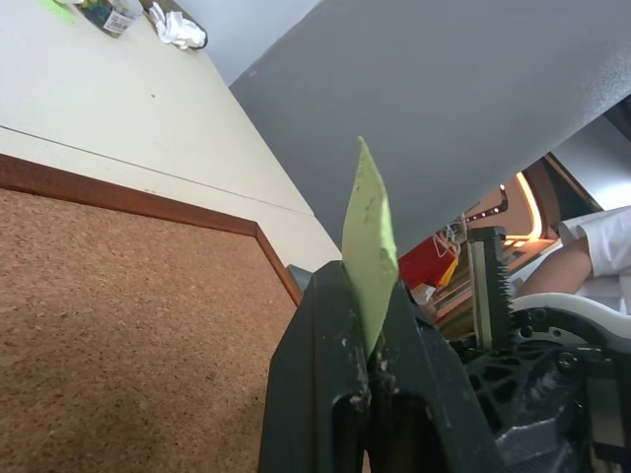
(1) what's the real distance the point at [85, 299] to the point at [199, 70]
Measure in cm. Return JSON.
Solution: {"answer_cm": 57.3}
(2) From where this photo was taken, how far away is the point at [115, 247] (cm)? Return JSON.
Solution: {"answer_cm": 18.9}
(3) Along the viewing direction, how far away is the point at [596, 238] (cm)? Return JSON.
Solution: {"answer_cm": 76.6}
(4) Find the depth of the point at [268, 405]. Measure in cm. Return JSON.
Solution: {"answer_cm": 5.8}
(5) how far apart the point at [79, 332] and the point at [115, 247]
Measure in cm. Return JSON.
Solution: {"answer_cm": 5.6}
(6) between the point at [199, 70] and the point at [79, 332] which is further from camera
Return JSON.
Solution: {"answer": "point at [199, 70]"}
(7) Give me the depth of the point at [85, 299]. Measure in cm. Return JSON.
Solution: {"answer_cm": 15.5}
